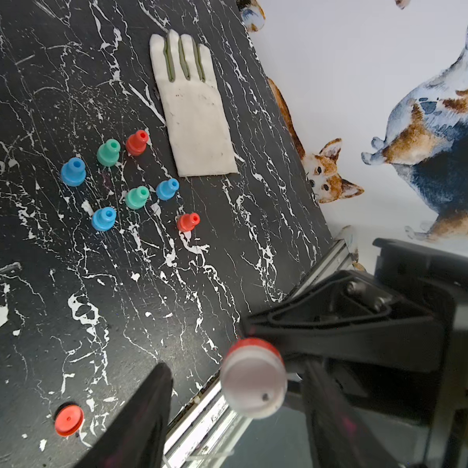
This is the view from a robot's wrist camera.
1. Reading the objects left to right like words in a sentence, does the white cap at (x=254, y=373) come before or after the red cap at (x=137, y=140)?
After.
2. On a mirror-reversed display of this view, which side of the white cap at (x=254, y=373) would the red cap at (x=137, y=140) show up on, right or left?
Right.
